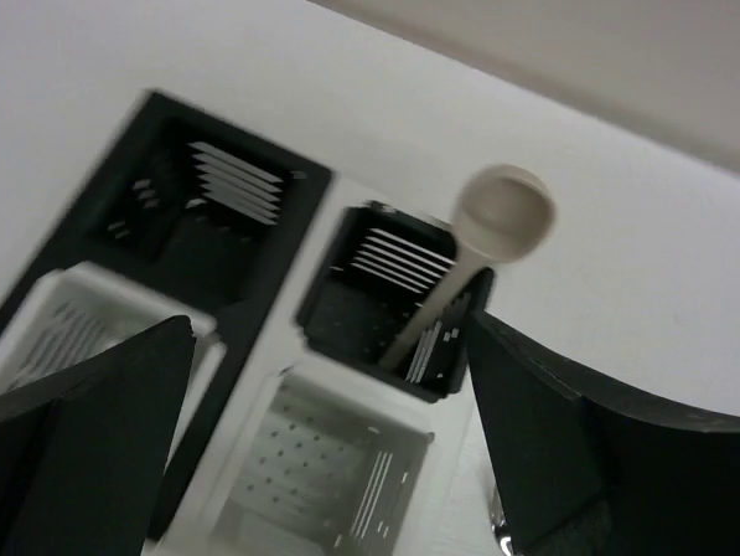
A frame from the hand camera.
How far does the cream matte spoon near (505, 214) sit from the gripper fingertips? I need it in metres. Digits only.
Answer:
0.127
